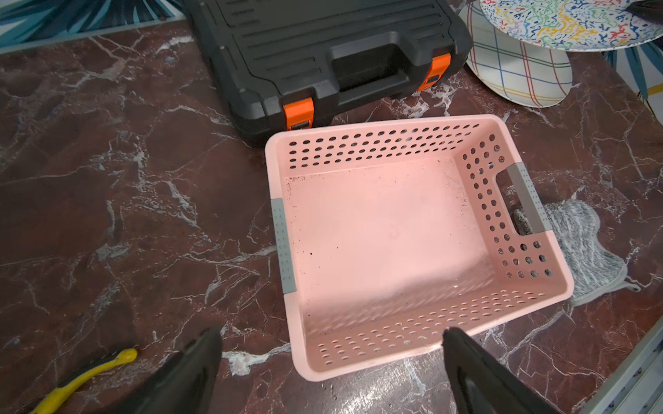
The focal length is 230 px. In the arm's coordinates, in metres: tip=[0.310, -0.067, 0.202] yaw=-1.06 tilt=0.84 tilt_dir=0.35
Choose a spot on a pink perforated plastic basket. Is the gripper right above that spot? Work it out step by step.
Pink perforated plastic basket: pixel (376, 233)
Where the gripper would land: (302, 312)
Error right in the image: about 0.094 m
Error up in the image: about 0.090 m
Image right, in the arm's axes = (cos(yaw), sin(yaw)) = (cos(-1.06), sin(-1.06)) = (0.489, -0.872)
Image up, in the arm's axes = (-sin(yaw), cos(yaw)) = (0.872, 0.489)
Move = error right * image right + error up * image up = 0.094 * (0.489, -0.872) + 0.090 * (0.872, 0.489) = (0.124, -0.038) m
Goal = tip + move = (0.310, -0.067) + (0.124, -0.038) = (0.434, -0.105) m
Length of the move = sqrt(0.124^2 + (-0.038)^2) = 0.130 m
Lined up (within 0.02 m)? 0.130 >= 0.02, so no
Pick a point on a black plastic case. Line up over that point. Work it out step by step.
Black plastic case: pixel (323, 53)
Where the gripper would land: (302, 312)
Error right in the image: about 0.008 m
Error up in the image: about 0.276 m
Image right, in the arm's axes = (cos(yaw), sin(yaw)) = (cos(-1.06), sin(-1.06)) = (0.489, -0.872)
Image up, in the arm's axes = (-sin(yaw), cos(yaw)) = (0.872, 0.489)
Move = error right * image right + error up * image up = 0.008 * (0.489, -0.872) + 0.276 * (0.872, 0.489) = (0.245, 0.128) m
Goal = tip + move = (0.310, -0.067) + (0.245, 0.128) = (0.555, 0.061) m
Length of the move = sqrt(0.245^2 + 0.128^2) = 0.276 m
Already lined up (within 0.02 m)? 0.276 >= 0.02, so no
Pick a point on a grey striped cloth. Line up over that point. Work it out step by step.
Grey striped cloth: pixel (581, 243)
Where the gripper would land: (302, 312)
Error right in the image: about 0.380 m
Error up in the image: about 0.081 m
Image right, in the arm's axes = (cos(yaw), sin(yaw)) = (cos(-1.06), sin(-1.06)) = (0.489, -0.872)
Image up, in the arm's axes = (-sin(yaw), cos(yaw)) = (0.872, 0.489)
Move = error right * image right + error up * image up = 0.380 * (0.489, -0.872) + 0.081 * (0.872, 0.489) = (0.256, -0.292) m
Goal = tip + move = (0.310, -0.067) + (0.256, -0.292) = (0.566, -0.359) m
Length of the move = sqrt(0.256^2 + (-0.292)^2) = 0.388 m
Already lined up (within 0.02 m)? 0.388 >= 0.02, so no
